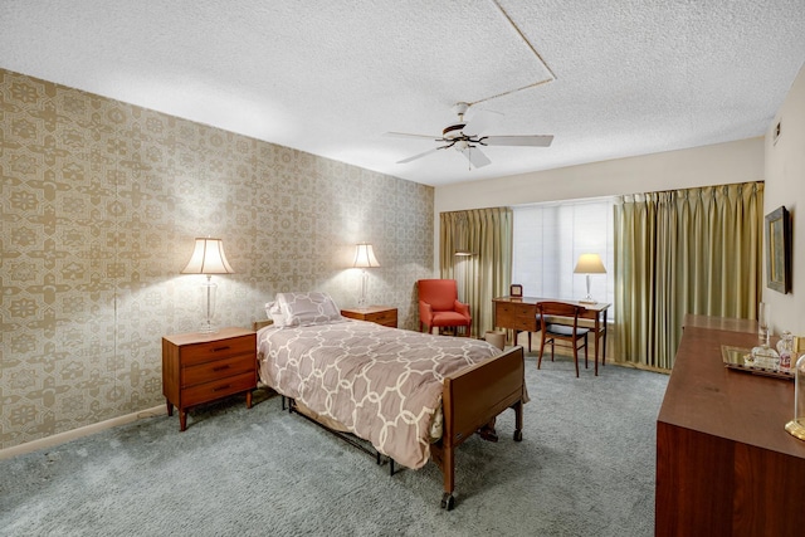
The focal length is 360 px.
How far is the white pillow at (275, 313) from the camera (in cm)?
370.4
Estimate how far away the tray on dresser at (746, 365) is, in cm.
177.1
